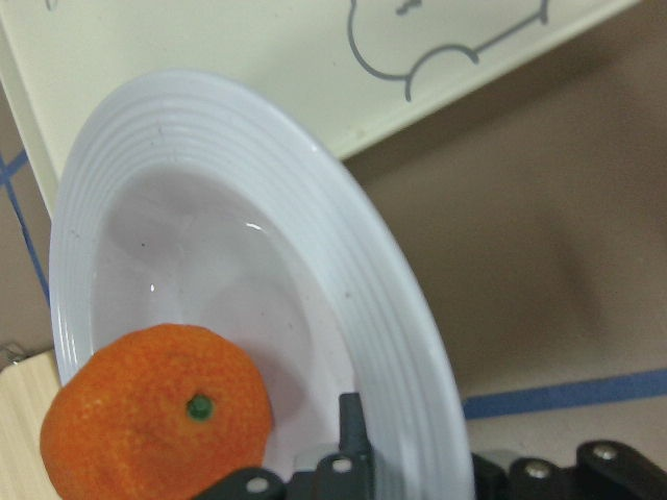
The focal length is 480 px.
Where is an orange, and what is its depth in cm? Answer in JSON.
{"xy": [165, 411], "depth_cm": 15.9}
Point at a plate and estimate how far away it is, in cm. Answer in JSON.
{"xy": [204, 213], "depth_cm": 18.1}
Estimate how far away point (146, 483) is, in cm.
15.3
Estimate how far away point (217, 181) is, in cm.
14.9
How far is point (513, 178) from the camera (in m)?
0.18
